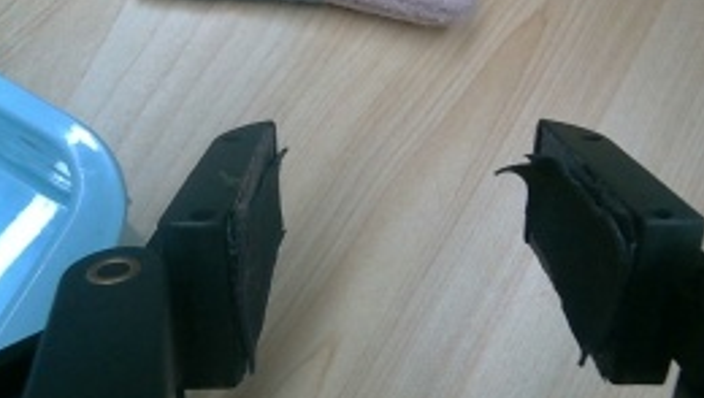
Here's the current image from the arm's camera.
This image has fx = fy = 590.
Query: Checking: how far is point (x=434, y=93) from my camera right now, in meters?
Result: about 0.203m
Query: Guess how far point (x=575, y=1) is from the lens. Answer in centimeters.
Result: about 22.1cm
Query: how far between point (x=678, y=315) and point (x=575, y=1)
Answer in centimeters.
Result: about 17.6cm
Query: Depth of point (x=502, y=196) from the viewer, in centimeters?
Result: about 19.6cm
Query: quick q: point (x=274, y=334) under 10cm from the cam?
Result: no
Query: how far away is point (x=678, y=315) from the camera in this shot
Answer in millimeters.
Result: about 78mm
